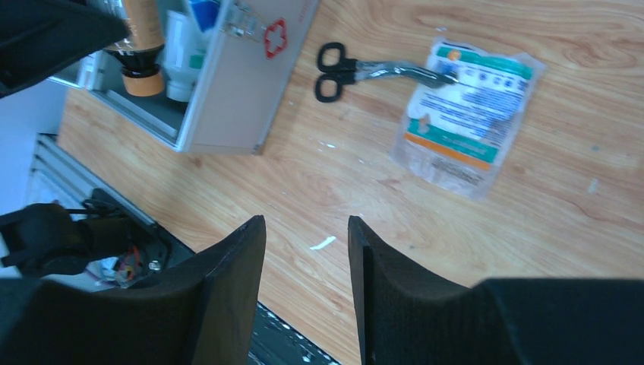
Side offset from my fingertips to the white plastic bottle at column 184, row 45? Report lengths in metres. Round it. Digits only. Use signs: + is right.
-0.15

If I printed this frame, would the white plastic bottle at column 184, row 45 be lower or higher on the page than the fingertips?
higher

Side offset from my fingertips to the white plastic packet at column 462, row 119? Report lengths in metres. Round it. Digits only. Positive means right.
+0.13

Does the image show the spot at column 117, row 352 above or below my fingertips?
below

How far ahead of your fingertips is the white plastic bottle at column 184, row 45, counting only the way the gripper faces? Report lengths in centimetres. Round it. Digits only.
28

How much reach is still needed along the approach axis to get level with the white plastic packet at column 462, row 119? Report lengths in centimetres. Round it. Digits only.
14

